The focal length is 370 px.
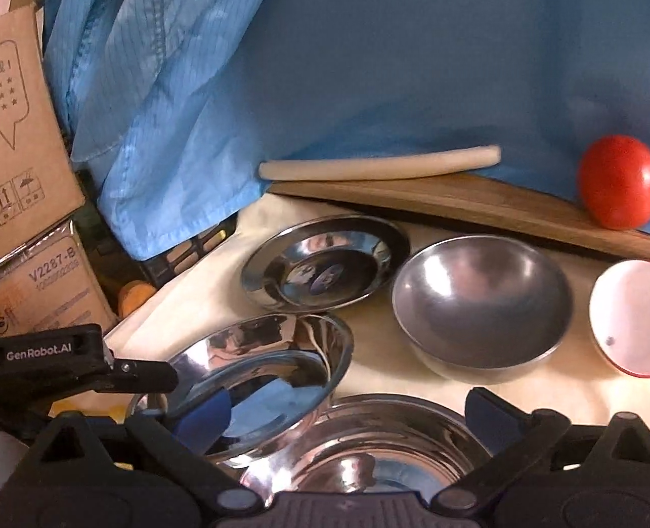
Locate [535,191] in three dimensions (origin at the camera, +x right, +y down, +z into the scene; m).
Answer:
(0.173, -0.064, 0.271)

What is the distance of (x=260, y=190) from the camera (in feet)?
1.30

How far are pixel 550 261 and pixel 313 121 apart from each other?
250mm

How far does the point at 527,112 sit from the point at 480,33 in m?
0.08

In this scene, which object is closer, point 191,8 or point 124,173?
point 191,8

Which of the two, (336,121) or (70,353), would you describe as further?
(336,121)

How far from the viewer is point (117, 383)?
161 mm

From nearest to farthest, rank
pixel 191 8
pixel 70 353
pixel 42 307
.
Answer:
pixel 70 353, pixel 191 8, pixel 42 307

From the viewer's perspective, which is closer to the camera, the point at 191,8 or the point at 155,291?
the point at 191,8

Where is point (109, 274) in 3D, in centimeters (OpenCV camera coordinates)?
(-23.3, 0.7, 35.6)

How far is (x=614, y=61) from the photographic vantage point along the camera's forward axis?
0.572 feet

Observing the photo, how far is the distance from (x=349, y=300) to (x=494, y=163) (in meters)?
0.18

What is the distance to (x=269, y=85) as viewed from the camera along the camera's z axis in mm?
333

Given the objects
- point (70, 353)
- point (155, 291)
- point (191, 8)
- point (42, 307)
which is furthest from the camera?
point (155, 291)

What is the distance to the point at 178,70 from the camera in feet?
0.81

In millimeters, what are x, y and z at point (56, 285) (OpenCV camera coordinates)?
(-255, 14, 288)

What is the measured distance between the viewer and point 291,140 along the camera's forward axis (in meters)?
0.37

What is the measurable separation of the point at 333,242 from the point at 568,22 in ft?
0.98

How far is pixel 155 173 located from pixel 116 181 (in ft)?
0.13

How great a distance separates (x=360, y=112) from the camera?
33.6cm

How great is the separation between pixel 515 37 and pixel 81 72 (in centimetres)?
34.4

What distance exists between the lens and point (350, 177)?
34.6 centimetres

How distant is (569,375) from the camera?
207 mm
